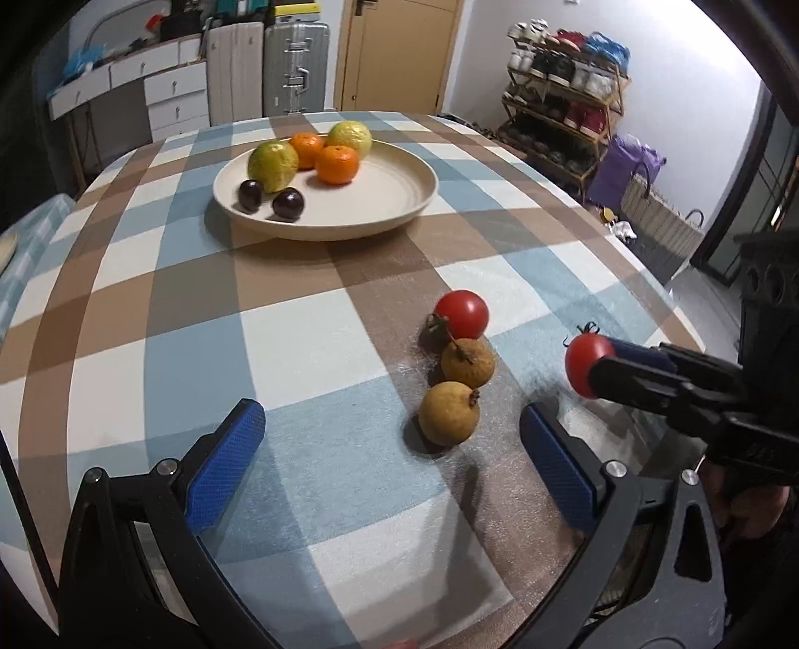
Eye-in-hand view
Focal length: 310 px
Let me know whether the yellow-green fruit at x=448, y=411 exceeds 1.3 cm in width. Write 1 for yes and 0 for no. 1
